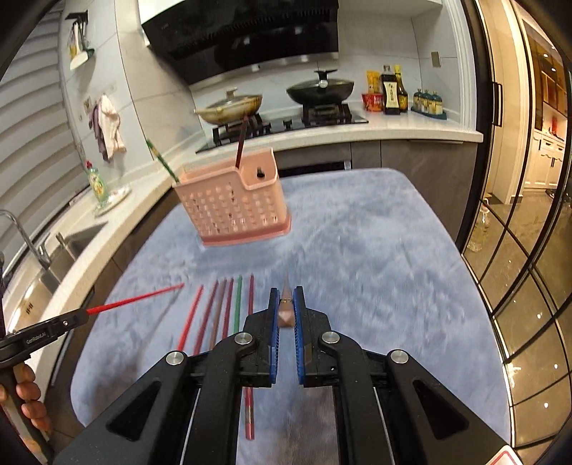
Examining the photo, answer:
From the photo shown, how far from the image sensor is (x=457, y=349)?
0.173 m

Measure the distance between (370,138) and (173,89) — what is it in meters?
1.050

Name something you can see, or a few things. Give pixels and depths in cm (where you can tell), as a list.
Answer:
- pink holder (232,211): 37.2 cm
- brown chopstick (286,311)
- cloth (375,258): 31.1 cm
- green chopstick (161,159)
- glass partition (529,233)

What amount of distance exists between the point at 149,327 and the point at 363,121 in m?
0.942

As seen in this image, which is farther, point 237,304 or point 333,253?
point 333,253

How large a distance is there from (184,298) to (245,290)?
4.39 inches

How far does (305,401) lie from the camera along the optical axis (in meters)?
0.183

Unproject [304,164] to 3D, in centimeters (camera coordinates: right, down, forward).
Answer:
(6.6, -28.9, 80.8)

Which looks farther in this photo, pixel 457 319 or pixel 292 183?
pixel 292 183

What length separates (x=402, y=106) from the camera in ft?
2.941

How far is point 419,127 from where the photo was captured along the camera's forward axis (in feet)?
2.165

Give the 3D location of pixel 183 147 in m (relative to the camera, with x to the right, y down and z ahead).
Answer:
(-0.555, -0.495, 1.016)

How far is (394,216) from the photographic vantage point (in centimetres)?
37.4

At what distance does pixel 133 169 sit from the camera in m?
0.822

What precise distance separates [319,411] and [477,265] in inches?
55.54

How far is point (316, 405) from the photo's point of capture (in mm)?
176

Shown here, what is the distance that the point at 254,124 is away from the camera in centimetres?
98.4

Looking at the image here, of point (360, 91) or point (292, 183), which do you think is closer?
point (292, 183)
